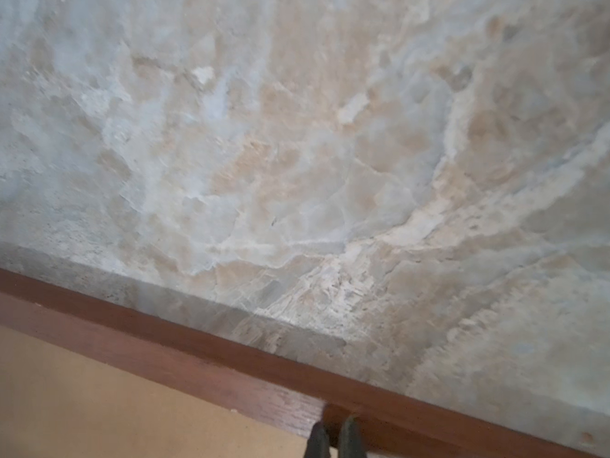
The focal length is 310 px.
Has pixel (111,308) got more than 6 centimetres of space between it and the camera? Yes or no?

Yes.

